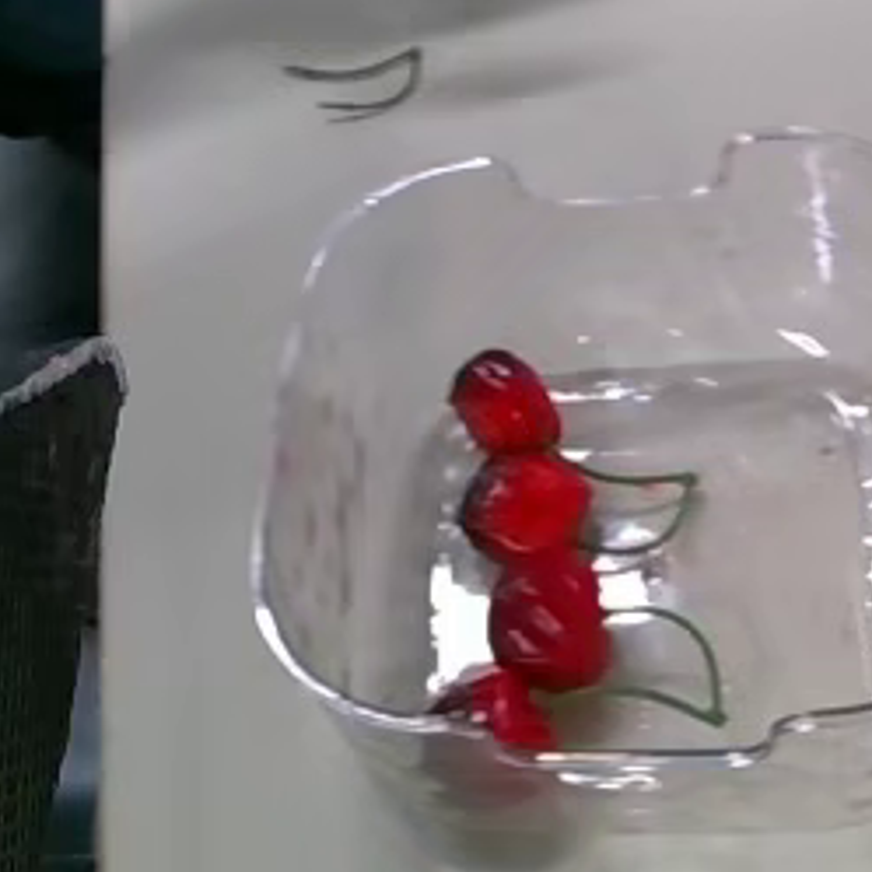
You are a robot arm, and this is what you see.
Q: If the hand sits mid-frame, which side of it, right or left, has less room to spare because of the bowl @ (765,334)?
A: right
Q: Cropping away the half of the image without the bowl @ (765,334), which half would be kept, right or left?
A: right
